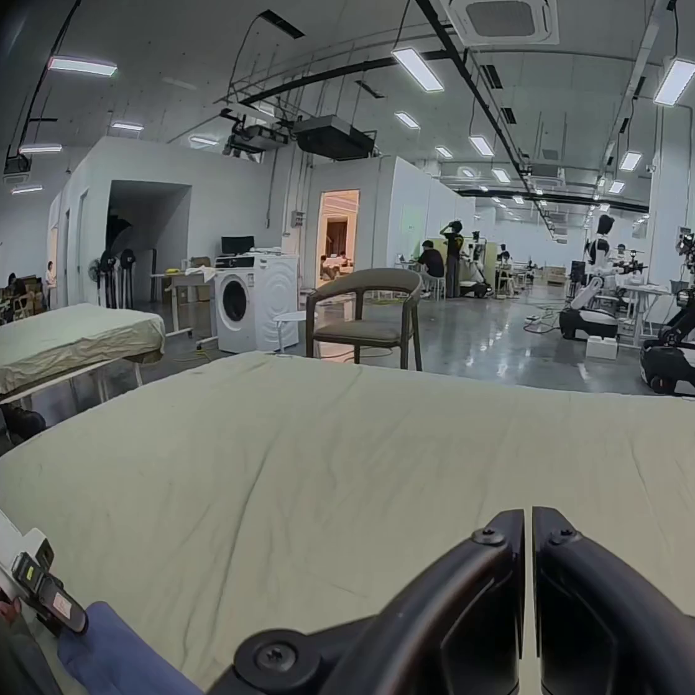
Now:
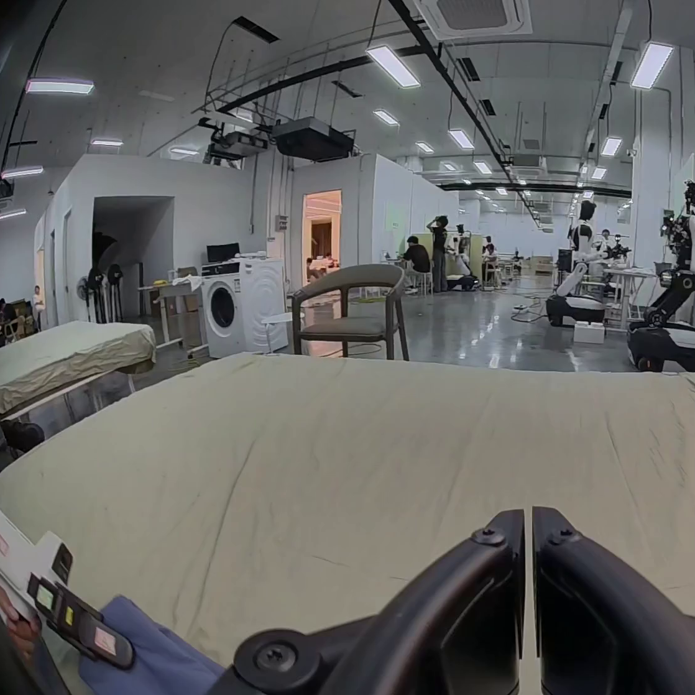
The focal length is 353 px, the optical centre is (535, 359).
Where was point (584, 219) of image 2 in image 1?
[601, 233]
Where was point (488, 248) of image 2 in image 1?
[503, 257]
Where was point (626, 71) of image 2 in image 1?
[649, 87]
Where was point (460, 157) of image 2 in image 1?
[479, 164]
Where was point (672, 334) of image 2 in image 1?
[686, 354]
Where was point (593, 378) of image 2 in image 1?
[616, 401]
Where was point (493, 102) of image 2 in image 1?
[515, 111]
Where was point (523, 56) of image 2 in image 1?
[547, 66]
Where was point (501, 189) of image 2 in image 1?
[518, 198]
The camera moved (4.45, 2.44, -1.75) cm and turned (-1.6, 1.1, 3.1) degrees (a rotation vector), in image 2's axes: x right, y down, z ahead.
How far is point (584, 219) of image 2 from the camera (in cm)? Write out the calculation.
Same point in image 1: (601, 233)
Lens distortion: too large to triangulate
Depth by eye ≈ 402.7 cm
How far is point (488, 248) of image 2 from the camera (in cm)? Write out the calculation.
Same point in image 1: (503, 257)
Lens distortion: small
Without the rotation = (503, 257) rotated by (1.6, -1.1, -3.1) degrees = (490, 248)
Shift in x = 490 − 488 = 2 px, too small to triangulate
Depth by eye ≈ 735.2 cm
